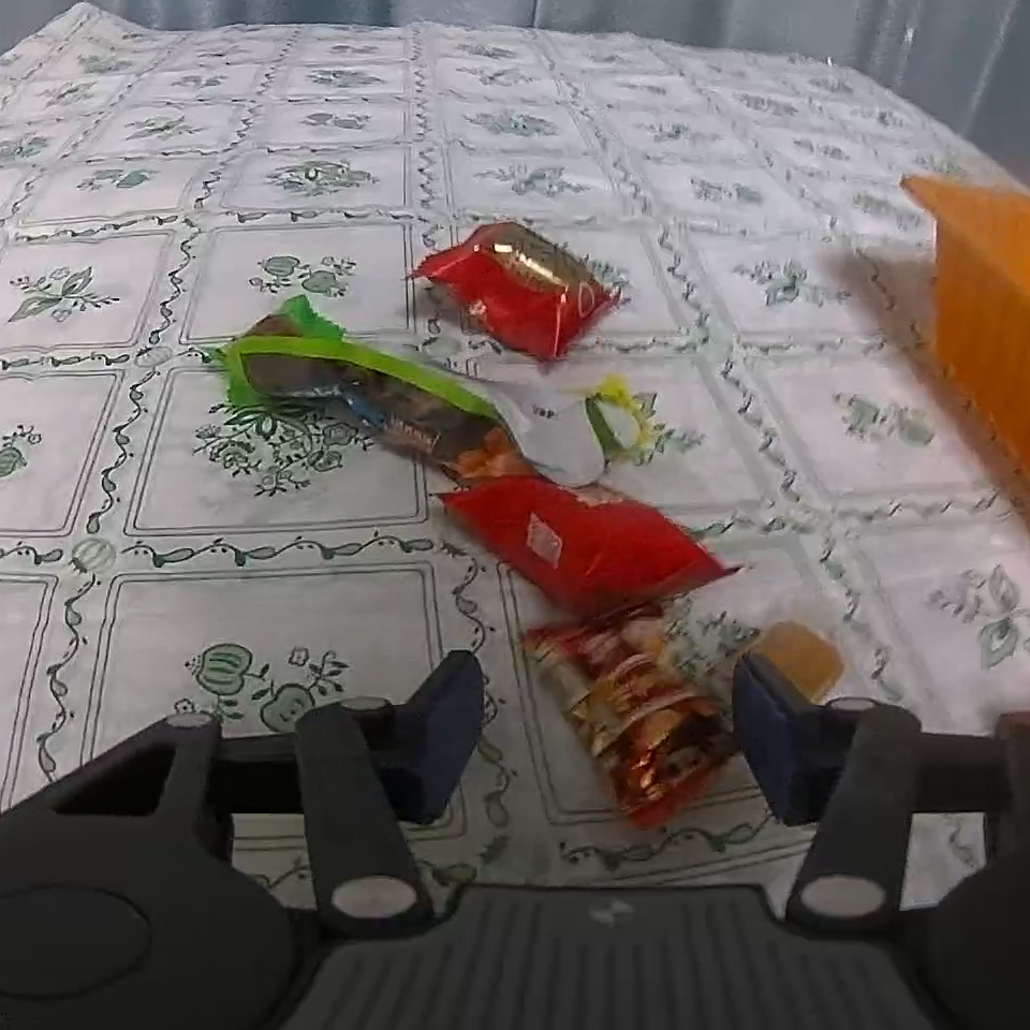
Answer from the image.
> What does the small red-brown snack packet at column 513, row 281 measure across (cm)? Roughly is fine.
5 cm
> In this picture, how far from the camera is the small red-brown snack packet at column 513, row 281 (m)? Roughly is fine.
0.26 m
